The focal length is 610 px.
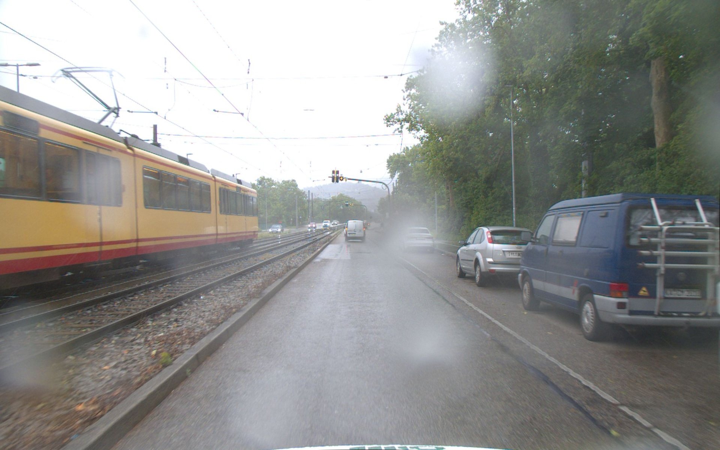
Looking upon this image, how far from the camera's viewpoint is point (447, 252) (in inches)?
1285

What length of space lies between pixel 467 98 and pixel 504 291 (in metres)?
28.2

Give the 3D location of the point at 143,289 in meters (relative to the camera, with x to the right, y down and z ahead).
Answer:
(-5.06, 1.47, 13.77)

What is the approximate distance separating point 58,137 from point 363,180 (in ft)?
155

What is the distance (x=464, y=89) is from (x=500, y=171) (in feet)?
25.9

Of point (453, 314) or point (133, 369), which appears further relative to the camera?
point (453, 314)

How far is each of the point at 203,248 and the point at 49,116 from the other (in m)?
13.3

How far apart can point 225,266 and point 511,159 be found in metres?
25.1

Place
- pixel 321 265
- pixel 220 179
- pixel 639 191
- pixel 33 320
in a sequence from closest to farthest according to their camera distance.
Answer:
pixel 639 191, pixel 33 320, pixel 321 265, pixel 220 179

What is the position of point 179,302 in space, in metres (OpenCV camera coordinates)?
(-3.55, 1.47, 11.55)

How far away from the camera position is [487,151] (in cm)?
4321

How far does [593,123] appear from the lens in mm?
21185

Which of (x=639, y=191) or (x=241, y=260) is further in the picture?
(x=241, y=260)

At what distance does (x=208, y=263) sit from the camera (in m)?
22.6

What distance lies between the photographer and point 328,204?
5885cm

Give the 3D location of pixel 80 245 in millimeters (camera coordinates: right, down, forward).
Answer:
(-6153, 484, 13043)

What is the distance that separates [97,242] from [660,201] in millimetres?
11664

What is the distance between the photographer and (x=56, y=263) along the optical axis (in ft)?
39.4

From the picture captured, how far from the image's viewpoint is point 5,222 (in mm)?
10270

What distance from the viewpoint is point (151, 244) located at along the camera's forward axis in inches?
692

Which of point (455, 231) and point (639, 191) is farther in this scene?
point (455, 231)

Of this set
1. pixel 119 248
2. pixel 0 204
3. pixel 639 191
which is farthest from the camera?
pixel 119 248

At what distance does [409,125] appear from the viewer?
58905mm
